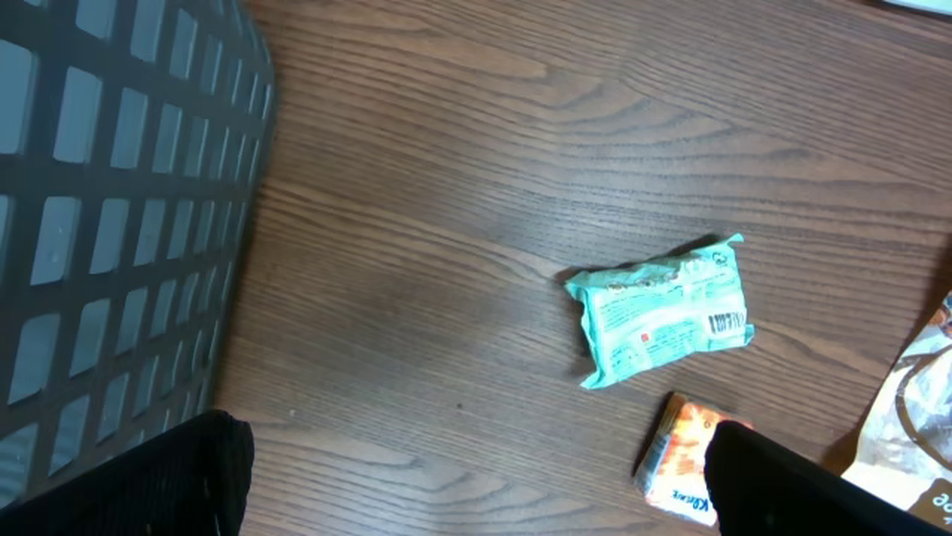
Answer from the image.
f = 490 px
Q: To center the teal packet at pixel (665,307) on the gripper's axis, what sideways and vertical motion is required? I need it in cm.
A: right 12.1 cm and down 8.7 cm
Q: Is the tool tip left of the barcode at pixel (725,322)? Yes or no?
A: yes
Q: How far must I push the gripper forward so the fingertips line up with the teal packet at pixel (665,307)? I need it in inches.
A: 7.8 in
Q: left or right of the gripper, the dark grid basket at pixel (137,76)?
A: left
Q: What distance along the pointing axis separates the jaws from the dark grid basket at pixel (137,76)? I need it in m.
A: 0.097 m
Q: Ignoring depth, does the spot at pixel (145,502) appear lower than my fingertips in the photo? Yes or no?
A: yes
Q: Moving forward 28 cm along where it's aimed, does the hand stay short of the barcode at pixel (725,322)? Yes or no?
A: no
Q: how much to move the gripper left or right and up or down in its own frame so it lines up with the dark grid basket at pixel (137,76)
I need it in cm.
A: left 11.1 cm and up 6.0 cm
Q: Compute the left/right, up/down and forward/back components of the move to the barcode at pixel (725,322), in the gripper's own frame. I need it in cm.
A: right 16.4 cm, down 9.9 cm and forward 20.0 cm
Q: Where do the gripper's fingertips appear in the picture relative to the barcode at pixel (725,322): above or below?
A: below
